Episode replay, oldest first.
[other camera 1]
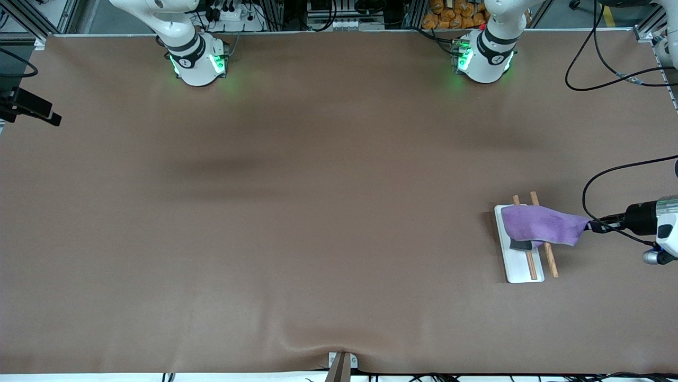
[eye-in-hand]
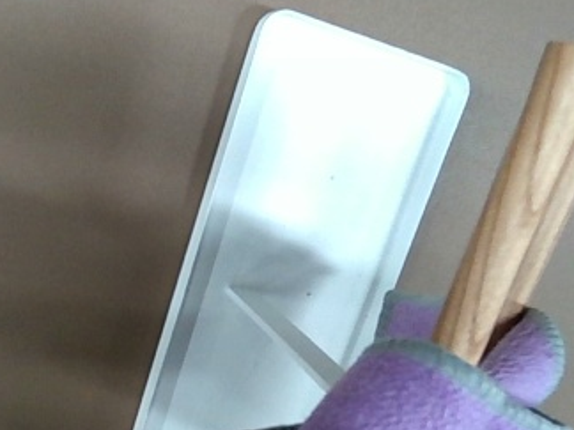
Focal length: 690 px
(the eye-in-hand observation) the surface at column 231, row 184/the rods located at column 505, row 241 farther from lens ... The surface at column 231, row 184.
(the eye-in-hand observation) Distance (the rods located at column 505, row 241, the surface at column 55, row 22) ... 0.17 metres.
